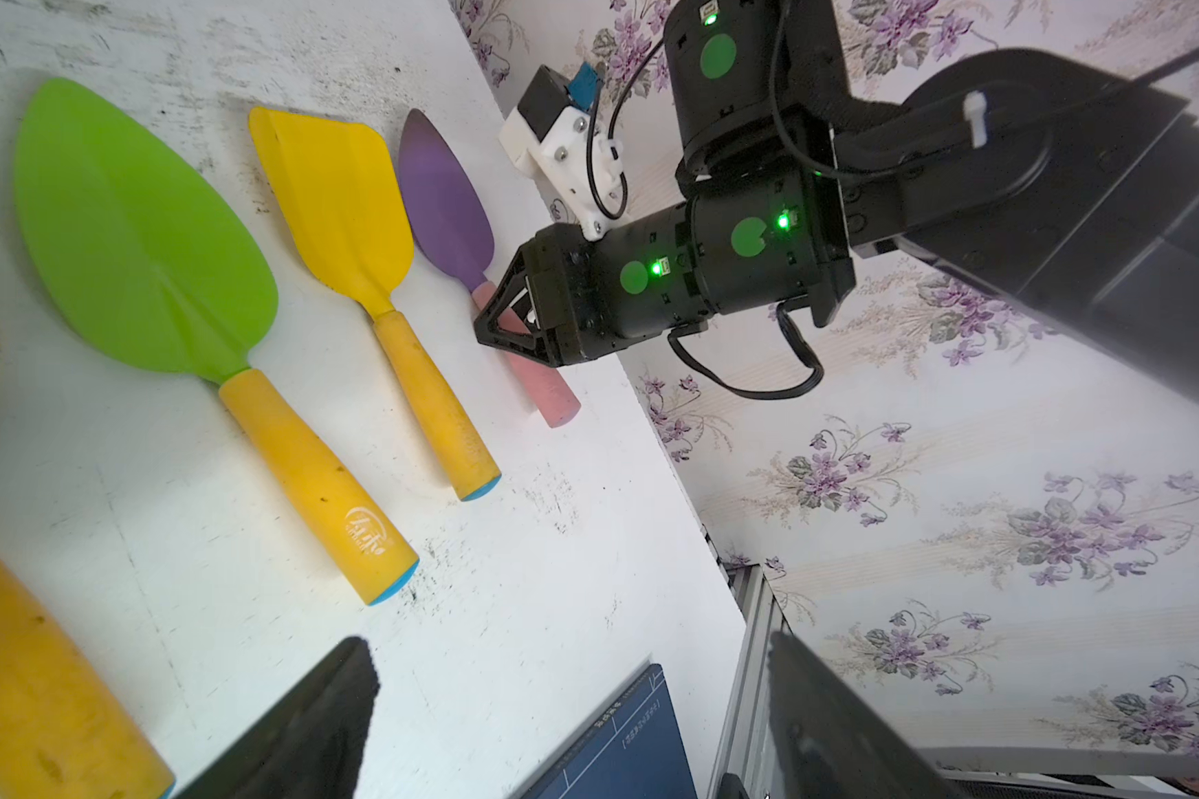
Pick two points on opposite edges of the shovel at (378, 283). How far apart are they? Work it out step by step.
True size: about 20.6 cm
Endpoints: (307, 116), (470, 499)
Size in the image = sqrt((470 - 307)^2 + (499 - 116)^2) = 416 px
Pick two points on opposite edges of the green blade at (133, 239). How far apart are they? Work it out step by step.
True size: about 7.5 cm
Endpoints: (66, 318), (193, 169)
Size in the image = sqrt((193 - 66)^2 + (318 - 169)^2) = 196 px
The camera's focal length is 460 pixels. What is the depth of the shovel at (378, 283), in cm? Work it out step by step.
Distance from the camera = focal length * true size / size in the image = 460 * 20.6 / 416 = 22.8 cm
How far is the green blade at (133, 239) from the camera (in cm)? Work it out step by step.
Distance from the camera = focal length * true size / size in the image = 460 * 7.5 / 196 = 17.6 cm
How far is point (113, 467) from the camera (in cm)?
16.1
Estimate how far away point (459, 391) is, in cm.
29.0
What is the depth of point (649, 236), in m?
0.231
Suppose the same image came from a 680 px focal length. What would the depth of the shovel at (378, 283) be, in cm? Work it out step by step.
Distance from the camera = focal length * true size / size in the image = 680 * 20.6 / 416 = 33.7 cm
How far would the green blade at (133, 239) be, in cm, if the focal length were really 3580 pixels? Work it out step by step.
Distance from the camera = focal length * true size / size in the image = 3580 * 7.5 / 196 = 137.0 cm
